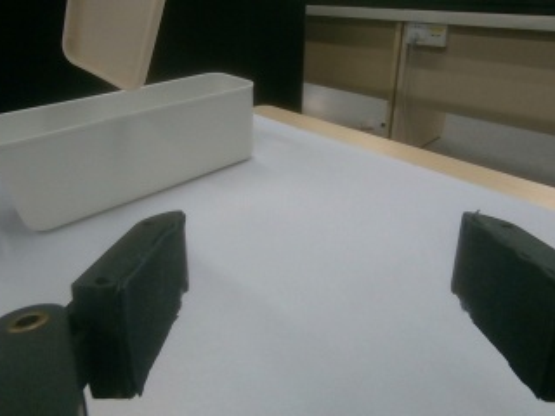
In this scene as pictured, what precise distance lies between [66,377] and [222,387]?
190 mm

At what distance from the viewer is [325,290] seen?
28.3 cm

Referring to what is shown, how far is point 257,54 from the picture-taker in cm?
118.6

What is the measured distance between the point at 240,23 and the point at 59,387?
3.897 feet

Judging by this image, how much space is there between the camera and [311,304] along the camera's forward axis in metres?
0.271

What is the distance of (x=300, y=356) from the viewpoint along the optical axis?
23.6cm

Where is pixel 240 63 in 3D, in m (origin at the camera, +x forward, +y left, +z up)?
(1.149, 0.113, 0.441)

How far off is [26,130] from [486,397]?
0.455 metres

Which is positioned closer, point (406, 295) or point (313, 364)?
point (313, 364)

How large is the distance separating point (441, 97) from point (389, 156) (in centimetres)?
140.9

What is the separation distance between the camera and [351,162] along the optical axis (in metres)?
0.467

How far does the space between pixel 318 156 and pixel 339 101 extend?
2131 millimetres

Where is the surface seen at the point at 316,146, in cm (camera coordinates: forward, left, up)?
(51.2, -5.3, 8.4)

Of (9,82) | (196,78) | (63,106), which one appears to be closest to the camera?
(63,106)

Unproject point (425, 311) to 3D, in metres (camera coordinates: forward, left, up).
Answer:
(0.261, -0.104, -0.072)

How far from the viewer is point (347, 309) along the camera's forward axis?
10.45 inches

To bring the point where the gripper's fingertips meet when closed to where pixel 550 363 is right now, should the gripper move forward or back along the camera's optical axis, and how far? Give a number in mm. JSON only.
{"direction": "back", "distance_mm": 40}

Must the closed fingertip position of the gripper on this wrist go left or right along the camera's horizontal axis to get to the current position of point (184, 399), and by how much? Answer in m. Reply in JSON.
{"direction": "left", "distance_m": 0.064}

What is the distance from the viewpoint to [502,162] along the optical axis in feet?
6.522

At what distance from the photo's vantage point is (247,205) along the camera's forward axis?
390mm

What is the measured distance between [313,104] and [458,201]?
2.378m

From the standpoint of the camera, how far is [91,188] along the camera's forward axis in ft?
1.197

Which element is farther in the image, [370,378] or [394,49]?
[394,49]

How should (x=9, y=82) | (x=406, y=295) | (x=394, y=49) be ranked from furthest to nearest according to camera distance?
(x=394, y=49) → (x=9, y=82) → (x=406, y=295)

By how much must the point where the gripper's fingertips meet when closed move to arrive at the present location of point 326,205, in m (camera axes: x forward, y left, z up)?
(0.272, -0.039, 0.009)

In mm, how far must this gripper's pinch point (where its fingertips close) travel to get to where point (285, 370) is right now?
148

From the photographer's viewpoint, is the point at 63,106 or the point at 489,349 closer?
the point at 489,349
